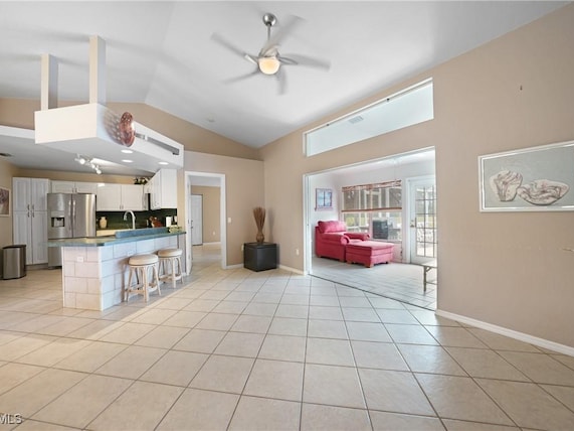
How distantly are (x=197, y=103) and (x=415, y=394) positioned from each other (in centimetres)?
497

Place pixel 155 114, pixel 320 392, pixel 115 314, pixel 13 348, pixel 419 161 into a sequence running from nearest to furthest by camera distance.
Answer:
pixel 320 392 → pixel 13 348 → pixel 115 314 → pixel 155 114 → pixel 419 161

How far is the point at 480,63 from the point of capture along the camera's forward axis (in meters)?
2.58

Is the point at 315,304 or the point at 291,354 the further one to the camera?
the point at 315,304

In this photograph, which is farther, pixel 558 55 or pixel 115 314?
pixel 115 314

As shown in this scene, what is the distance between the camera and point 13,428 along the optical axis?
128 cm

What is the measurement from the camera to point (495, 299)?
2.55 metres

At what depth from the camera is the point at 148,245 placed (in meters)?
3.91

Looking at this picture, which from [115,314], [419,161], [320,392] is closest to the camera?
[320,392]

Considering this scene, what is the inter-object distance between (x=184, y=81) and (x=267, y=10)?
2.06 m

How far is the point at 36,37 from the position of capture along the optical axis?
2.60 m

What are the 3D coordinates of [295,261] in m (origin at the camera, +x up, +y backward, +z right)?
(-0.96, -5.06, 0.14)

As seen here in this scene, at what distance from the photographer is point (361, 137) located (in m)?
3.79

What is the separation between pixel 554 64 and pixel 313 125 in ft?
9.82

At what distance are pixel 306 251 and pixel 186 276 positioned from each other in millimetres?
2423

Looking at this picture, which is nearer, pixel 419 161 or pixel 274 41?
pixel 274 41

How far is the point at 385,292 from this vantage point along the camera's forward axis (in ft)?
12.5

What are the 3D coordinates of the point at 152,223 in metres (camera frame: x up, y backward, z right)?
(-0.18, -5.42, -3.14)

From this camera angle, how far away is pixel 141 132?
10.7 ft

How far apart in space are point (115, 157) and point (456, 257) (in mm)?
4667

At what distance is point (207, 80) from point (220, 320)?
3.45 metres

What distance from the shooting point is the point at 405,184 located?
20.6 feet

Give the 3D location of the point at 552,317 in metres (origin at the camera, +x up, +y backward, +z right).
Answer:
(-0.89, -2.24, 2.29)
